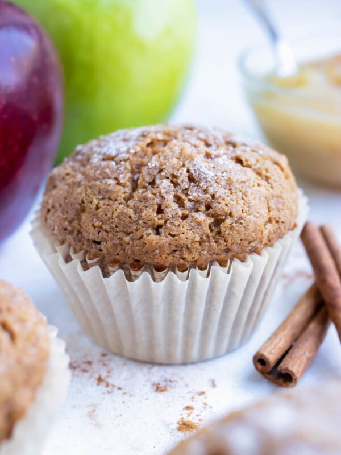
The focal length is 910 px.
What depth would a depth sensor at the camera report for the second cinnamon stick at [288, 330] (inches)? 9.8 in.
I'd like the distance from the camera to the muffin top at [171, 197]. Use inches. 9.2 in.
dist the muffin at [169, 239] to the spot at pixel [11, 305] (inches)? 1.8 in.
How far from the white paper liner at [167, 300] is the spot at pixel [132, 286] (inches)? 0.4 in.
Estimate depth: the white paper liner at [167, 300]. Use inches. 9.4 in.
